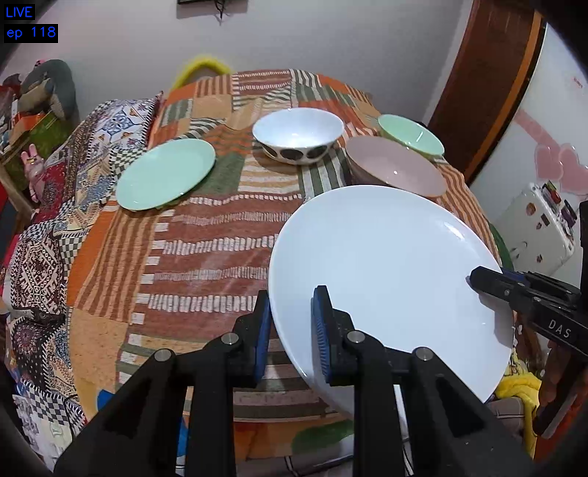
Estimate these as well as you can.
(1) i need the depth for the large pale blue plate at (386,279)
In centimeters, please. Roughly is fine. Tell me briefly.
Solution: It's 14 centimetres away.
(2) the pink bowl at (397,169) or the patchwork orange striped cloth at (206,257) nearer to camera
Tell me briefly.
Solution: It looks like the patchwork orange striped cloth is nearer.
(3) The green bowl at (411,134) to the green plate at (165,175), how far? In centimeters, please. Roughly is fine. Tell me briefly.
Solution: Roughly 48 centimetres.
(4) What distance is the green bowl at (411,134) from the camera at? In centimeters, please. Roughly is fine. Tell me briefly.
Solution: The camera is 40 centimetres from the green bowl at (411,134).
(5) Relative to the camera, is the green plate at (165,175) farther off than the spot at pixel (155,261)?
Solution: Yes.
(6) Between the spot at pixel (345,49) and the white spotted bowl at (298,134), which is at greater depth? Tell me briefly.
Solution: The spot at pixel (345,49), I'd say.
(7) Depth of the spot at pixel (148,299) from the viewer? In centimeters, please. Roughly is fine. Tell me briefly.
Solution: Estimated at 20 centimetres.
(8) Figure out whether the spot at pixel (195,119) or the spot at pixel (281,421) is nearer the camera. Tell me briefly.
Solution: Should be the spot at pixel (281,421).
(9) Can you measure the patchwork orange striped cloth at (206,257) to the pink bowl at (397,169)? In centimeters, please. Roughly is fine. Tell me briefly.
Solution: That's roughly 30 centimetres.
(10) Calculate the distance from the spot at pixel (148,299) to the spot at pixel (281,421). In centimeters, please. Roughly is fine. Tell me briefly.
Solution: ~18 centimetres
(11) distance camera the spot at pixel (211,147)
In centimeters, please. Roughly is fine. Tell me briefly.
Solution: Close to 34 centimetres.
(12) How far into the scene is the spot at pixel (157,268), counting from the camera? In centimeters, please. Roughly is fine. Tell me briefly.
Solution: About 22 centimetres from the camera.
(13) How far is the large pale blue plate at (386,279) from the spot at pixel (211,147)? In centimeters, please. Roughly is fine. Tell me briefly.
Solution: roughly 33 centimetres
